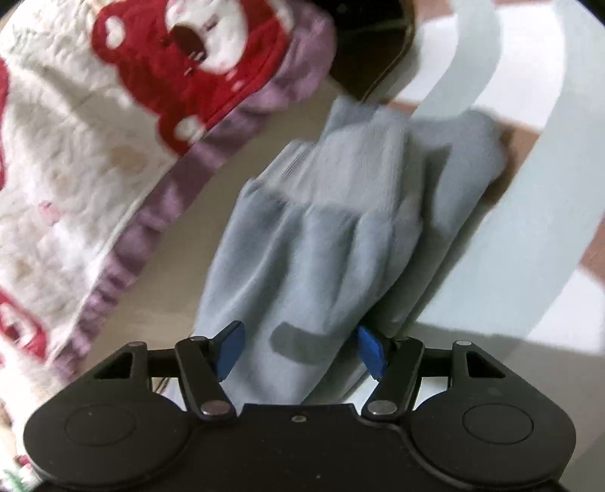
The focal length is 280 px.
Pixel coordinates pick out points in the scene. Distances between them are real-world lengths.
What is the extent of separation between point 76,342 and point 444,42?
69.8 cm

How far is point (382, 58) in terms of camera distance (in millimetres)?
285

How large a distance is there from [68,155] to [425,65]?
420mm

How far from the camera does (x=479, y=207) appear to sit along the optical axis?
135 millimetres

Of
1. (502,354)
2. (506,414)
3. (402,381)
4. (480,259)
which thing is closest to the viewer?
(506,414)

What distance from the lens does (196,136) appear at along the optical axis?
0.276m

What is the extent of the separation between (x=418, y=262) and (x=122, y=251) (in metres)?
0.314

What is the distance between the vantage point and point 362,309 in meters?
0.124

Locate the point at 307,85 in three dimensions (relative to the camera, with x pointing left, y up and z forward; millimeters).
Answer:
(-11, 169, 234)

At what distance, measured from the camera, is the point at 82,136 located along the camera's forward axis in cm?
23.0

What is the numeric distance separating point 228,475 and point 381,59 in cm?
41.2

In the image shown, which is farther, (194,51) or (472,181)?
(194,51)

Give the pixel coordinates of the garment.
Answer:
(340, 227)

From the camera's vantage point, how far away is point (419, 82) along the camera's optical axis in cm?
22.3

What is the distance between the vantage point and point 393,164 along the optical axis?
12.8 cm

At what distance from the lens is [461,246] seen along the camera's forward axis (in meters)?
0.136

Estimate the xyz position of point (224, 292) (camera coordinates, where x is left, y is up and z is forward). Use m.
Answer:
(0.040, -0.018, 0.149)

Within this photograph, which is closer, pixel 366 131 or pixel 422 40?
pixel 366 131
